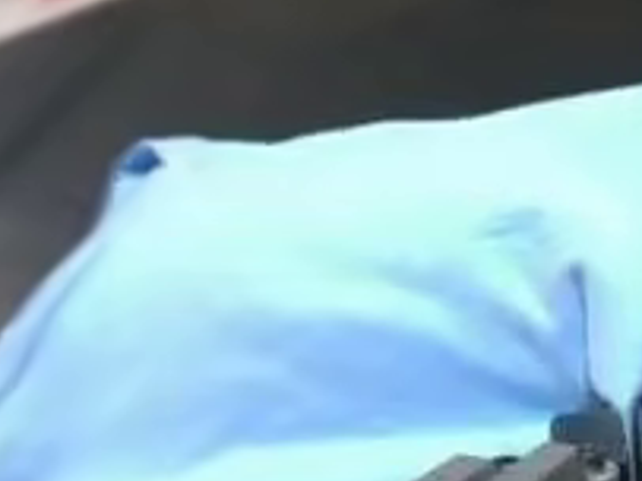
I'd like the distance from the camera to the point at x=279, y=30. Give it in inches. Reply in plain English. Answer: The point at x=279, y=30 sits 24.2 in from the camera.
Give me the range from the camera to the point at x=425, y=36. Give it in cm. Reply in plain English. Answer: The camera sees the point at x=425, y=36 at a depth of 48.1 cm.
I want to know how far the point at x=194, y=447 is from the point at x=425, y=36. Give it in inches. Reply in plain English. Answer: Between the point at x=194, y=447 and the point at x=425, y=36, the distance is 10.0 in.
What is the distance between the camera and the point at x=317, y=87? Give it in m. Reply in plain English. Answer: The point at x=317, y=87 has a depth from the camera of 0.515 m.
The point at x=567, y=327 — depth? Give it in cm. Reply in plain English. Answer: Measured from the camera, the point at x=567, y=327 is 24.9 cm away.
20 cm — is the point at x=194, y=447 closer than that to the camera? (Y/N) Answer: N
